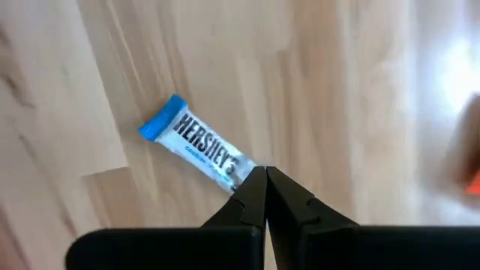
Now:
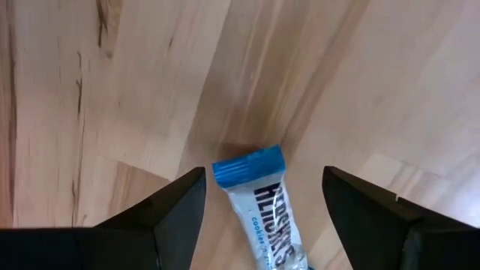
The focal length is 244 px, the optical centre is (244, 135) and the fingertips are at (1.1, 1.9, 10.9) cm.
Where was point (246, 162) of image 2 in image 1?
[159, 115]
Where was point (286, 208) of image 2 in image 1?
[205, 130]
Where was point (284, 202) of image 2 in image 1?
[201, 126]
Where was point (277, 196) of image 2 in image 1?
[191, 123]
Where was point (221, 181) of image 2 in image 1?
[150, 137]
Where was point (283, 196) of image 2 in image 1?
[196, 121]
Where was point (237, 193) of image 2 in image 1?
[163, 137]
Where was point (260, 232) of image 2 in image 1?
[198, 154]
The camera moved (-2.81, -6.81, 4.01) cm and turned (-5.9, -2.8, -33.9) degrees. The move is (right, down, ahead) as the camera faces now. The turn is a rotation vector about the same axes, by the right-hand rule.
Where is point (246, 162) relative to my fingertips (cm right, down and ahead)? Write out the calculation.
Same point in image 1: (159, 115)
Lens distortion: small
With the camera's turn undone = (159, 115) rotated by (5.9, 2.8, 33.9) degrees = (203, 50)
Disparity in y = 50 - 162 = -112 px
Pixels from centre = 50 - 135 = -85 px
Depth = (focal length * move down - pixels from centre * move ahead) / disparity = (244 * (-6.81) - (-85) * 4.01) / (-112) = (-1661.64 - (-340.85)) / (-112) = -1320.79 / (-112) = 11.8 cm
Right of the camera = (x - centre x) * depth / focal length = (246 - 244) * 11.8 / 244 = 0.1 cm
Down from the camera = (y - centre y) * depth / focal length = (162 - 135) * 11.8 / 244 = 1.3 cm
Offset = (right, down, depth) - fingertips = (0.1, 1.3, 11.8) - (1.1, 1.9, 10.9) = (-1.0, -0.6, 0.9) cm
Between the fingers? maybe
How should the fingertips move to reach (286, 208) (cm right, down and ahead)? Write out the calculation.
Same point in image 1: (205, 130)
Lens distortion: small
With the camera's turn undone = (205, 130) rotated by (5.9, 2.8, 33.9) degrees = (233, 89)
Disparity in y = 89 - 208 = -119 px
Pixels from centre = 89 - 135 = -46 px
Depth = (focal length * move down - pixels from centre * move ahead) / disparity = (244 * (-6.81) - (-46) * 4.01) / (-119) = (-1661.64 - (-184.46)) / (-119) = -1477.18 / (-119) = 12.4 cm
Right of the camera = (x - centre x) * depth / focal length = (286 - 244) * 12.4 / 244 = 2.1 cm
Down from the camera = (y - centre y) * depth / focal length = (208 - 135) * 12.4 / 244 = 3.7 cm
Offset = (right, down, depth) - fingertips = (2.1, 3.7, 12.4) - (1.1, 1.9, 10.9) = (1.0, 1.8, 1.5) cm
Between the fingers? no
